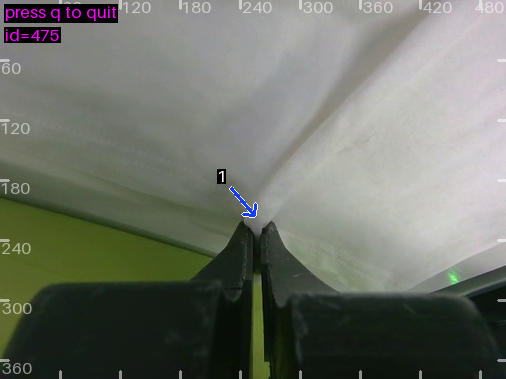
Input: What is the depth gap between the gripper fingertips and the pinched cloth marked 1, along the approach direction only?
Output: Roughly 0.5 centimetres.
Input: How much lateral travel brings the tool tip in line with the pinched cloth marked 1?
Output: Left 0.2 centimetres.
